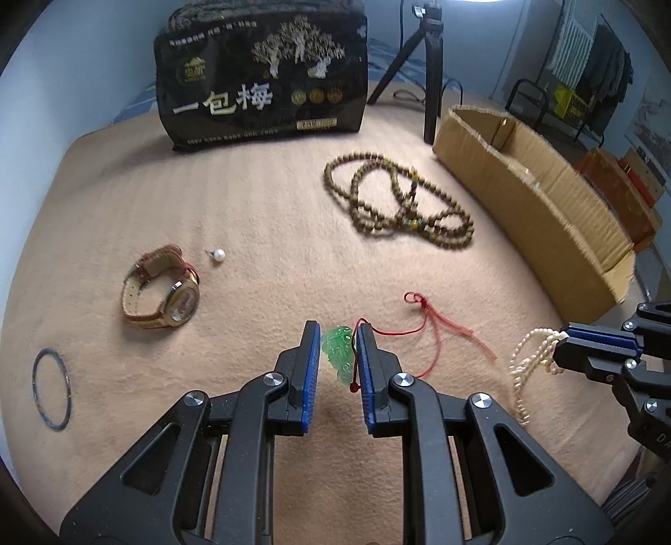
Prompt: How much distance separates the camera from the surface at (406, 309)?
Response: Around 6.5 inches

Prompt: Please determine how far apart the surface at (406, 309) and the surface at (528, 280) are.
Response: Around 5.2 inches

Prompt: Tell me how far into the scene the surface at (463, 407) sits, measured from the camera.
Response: Around 2.7 inches

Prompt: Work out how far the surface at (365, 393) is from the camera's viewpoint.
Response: Around 3.2 inches

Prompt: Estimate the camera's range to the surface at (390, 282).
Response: Around 6.9 inches

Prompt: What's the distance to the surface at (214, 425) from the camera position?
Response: Around 2.5 inches

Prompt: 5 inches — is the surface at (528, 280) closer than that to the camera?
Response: No

